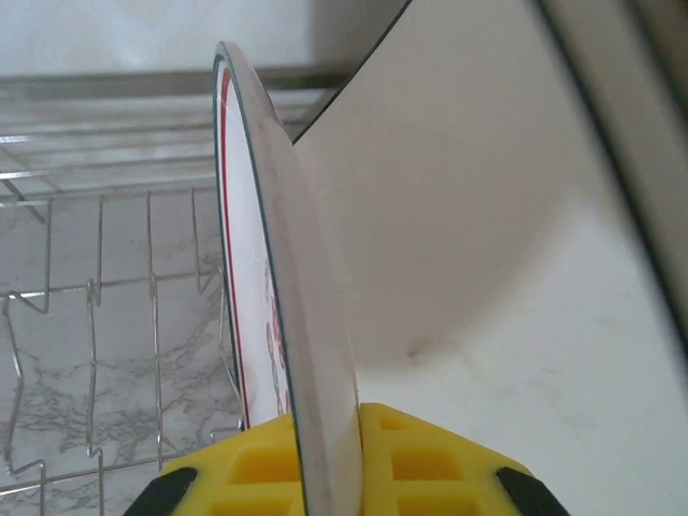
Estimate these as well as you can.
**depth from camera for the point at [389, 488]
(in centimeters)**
Approximately 5.8 centimeters.

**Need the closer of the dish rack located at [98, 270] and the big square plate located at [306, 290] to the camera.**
The big square plate.

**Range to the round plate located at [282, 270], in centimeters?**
Approximately 5.9 centimeters.

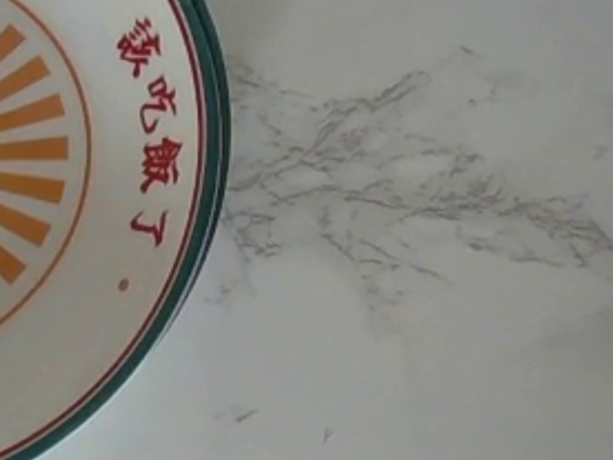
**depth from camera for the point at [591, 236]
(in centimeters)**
Approximately 25.9 centimeters.

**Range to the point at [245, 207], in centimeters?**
Approximately 27.0 centimeters.

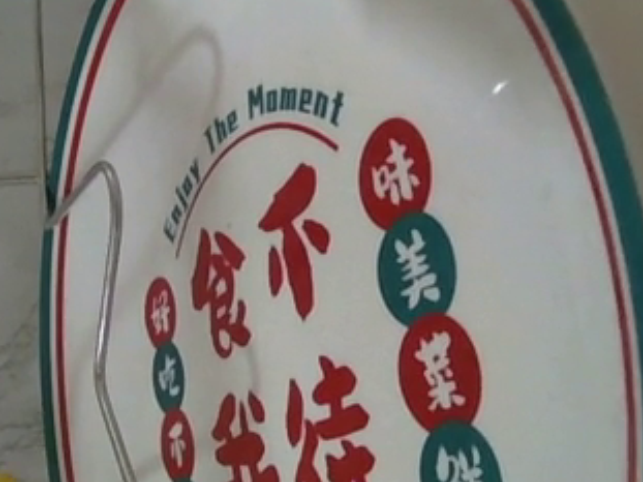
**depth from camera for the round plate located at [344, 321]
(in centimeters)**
Approximately 13.6 centimeters.

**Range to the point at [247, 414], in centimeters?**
Approximately 15.8 centimeters.

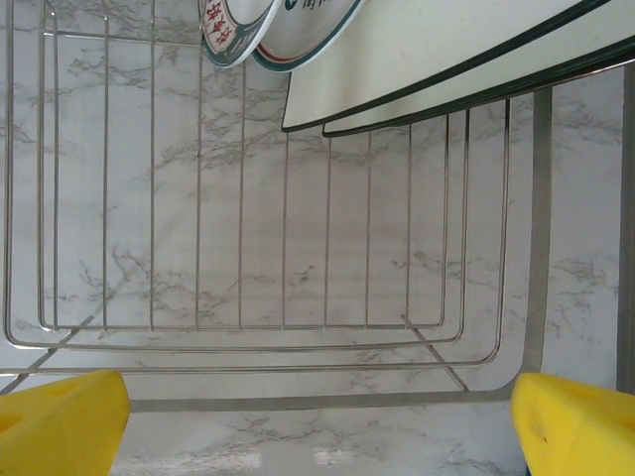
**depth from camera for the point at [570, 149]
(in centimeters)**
Approximately 32.5 centimeters.

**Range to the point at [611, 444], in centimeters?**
Approximately 6.4 centimeters.

